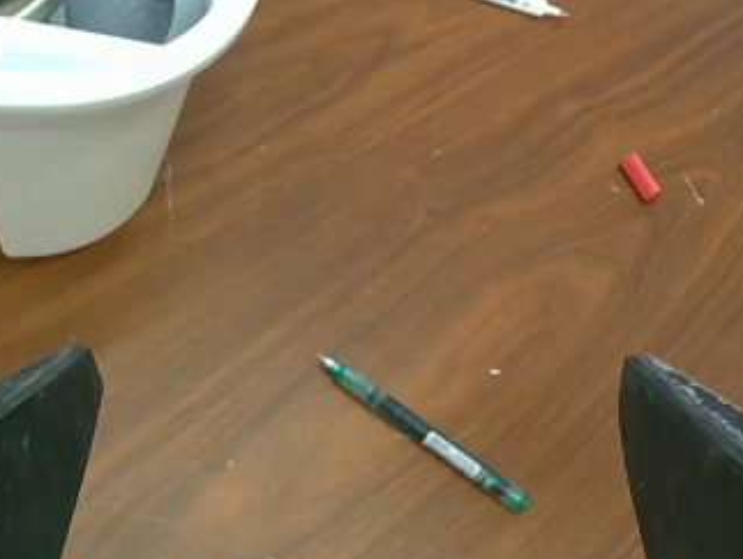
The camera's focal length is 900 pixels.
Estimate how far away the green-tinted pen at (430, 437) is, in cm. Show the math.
Actual size ≈ 12.1 cm
Edges: (322, 360), (527, 507)
Apparent size = √((527 − 322)² + (507 − 360)²) = 252 px
Depth = focal length × actual size / apparent size = 900 × 12.1 / 252 = 43.2 cm
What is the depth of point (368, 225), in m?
0.49
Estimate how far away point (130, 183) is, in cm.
39.8
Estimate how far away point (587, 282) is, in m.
0.52
